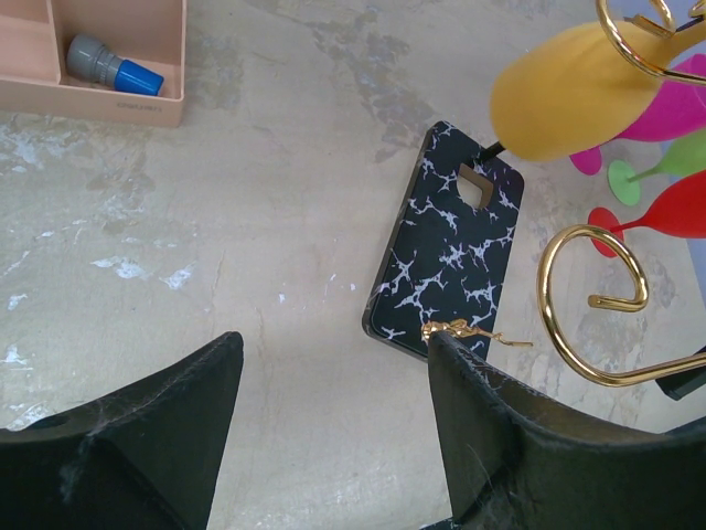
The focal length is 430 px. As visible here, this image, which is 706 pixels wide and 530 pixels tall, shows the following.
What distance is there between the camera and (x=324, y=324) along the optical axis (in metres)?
0.395

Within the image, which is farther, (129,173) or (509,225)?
(509,225)

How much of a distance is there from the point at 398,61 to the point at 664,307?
1.728 ft

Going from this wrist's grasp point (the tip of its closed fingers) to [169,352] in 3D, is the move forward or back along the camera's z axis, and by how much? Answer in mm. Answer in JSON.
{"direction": "forward", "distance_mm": 185}

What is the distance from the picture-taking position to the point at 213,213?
14.61 inches

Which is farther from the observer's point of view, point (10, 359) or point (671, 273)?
point (671, 273)

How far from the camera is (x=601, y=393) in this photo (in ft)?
1.758

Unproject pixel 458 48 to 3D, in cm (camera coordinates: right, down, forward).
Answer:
(13.0, -28.8, 55.6)

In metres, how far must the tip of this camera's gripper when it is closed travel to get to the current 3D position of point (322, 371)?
0.247

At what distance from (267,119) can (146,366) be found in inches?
9.70

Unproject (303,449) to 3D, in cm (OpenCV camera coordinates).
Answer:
(-4.6, 15.4, 36.3)

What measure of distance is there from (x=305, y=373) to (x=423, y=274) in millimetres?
151

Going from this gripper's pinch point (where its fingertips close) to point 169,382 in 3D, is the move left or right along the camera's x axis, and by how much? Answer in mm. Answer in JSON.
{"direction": "left", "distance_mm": 34}

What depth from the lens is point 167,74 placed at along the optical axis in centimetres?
37.5

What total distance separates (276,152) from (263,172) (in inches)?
1.01

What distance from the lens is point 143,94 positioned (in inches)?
13.59

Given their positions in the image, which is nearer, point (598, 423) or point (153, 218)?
point (598, 423)

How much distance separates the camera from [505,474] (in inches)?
3.00

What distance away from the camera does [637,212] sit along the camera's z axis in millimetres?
655

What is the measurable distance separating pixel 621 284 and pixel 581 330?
11.8 cm

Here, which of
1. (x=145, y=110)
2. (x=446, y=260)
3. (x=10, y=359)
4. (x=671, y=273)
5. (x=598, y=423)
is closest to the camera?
(x=598, y=423)

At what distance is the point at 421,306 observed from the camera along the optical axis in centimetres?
42.2

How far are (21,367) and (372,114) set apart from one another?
386 mm

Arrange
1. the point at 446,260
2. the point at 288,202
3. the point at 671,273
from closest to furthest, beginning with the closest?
the point at 288,202 < the point at 446,260 < the point at 671,273

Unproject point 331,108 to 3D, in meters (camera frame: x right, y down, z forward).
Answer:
(-0.028, -0.167, 0.448)

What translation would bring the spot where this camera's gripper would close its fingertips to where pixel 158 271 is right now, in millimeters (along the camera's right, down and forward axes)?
(-152, -23, 194)

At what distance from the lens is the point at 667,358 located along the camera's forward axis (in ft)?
2.011
